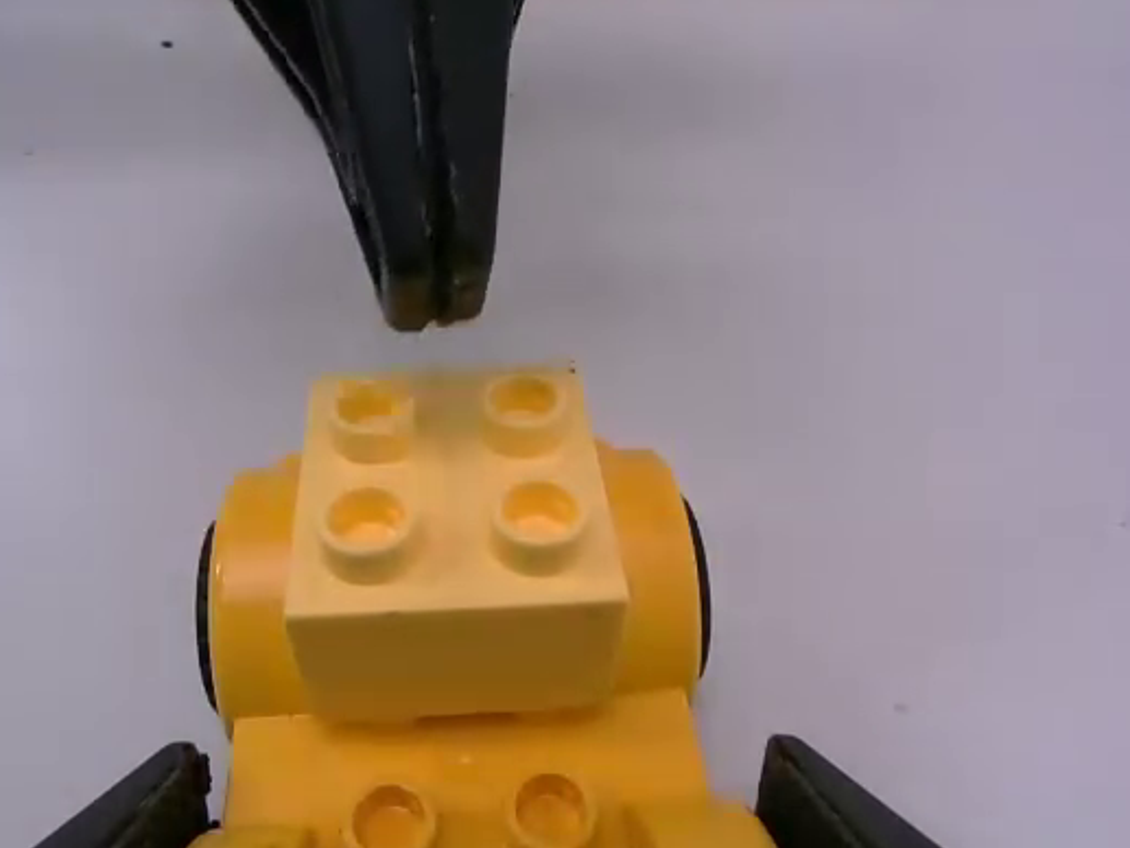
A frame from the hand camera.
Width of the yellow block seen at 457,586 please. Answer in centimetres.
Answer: around 3 cm
